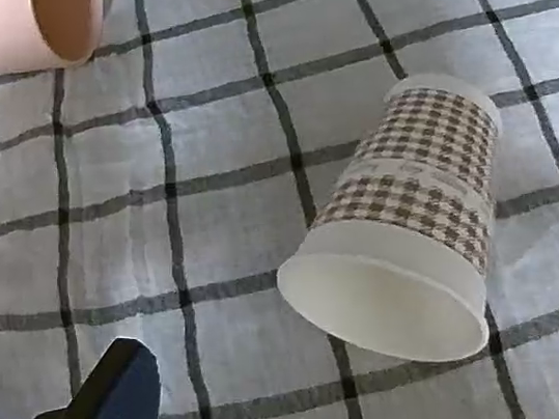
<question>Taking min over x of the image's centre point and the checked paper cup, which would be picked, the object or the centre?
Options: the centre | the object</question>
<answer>the centre</answer>
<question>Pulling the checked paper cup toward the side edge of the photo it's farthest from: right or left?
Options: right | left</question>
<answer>left</answer>
